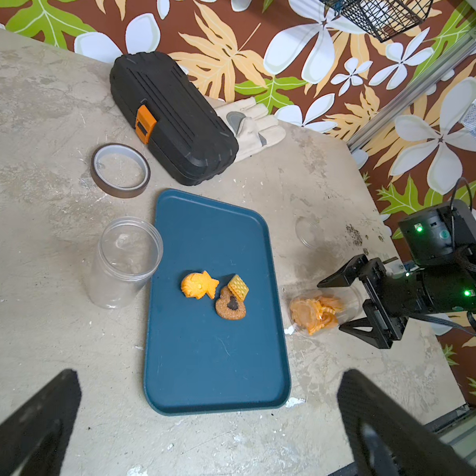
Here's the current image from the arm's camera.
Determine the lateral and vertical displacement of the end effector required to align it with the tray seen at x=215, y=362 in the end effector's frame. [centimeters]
Right by 0.8 centimetres, then down by 22.6 centimetres.

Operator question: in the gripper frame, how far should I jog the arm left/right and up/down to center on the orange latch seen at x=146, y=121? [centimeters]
Left by 10.4 centimetres, then up by 4.6 centimetres.

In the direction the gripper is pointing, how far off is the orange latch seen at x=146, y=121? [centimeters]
Approx. 41.2 centimetres.

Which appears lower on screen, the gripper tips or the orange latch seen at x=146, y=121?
The gripper tips.

